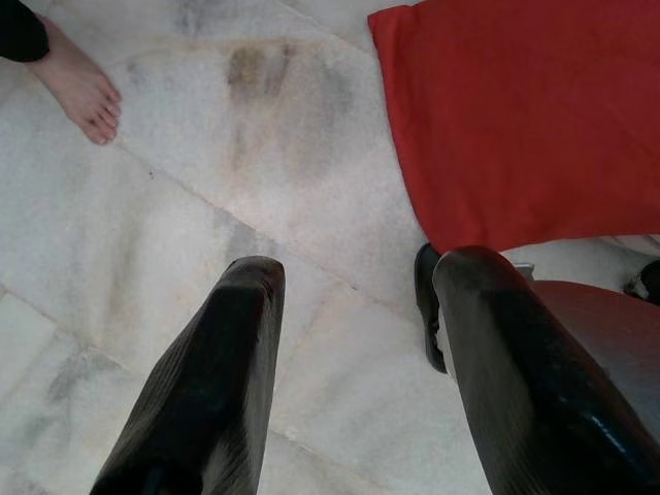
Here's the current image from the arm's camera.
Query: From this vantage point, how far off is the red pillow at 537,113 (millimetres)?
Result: 383 mm
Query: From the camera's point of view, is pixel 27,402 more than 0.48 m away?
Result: yep
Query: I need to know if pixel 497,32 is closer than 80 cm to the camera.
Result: yep
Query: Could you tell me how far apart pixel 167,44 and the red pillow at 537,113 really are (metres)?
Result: 0.561 m
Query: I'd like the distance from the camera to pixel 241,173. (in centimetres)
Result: 65.5 cm
